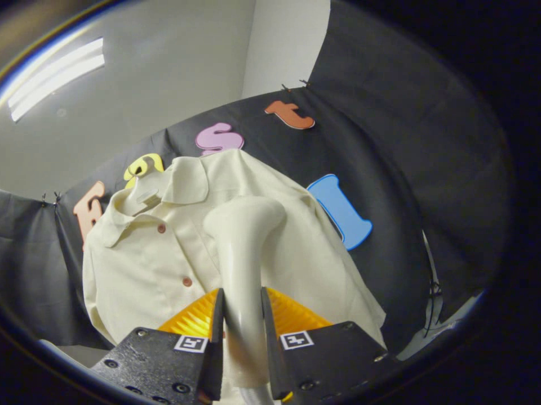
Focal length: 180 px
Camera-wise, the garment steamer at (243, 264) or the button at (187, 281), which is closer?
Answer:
The garment steamer
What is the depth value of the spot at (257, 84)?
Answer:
1703 millimeters
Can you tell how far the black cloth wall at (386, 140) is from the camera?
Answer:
705 millimeters
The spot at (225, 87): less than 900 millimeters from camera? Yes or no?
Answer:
No
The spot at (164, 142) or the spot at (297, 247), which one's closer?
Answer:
The spot at (297, 247)
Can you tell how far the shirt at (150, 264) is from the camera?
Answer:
202 millimeters
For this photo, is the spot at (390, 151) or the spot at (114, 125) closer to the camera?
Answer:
The spot at (390, 151)
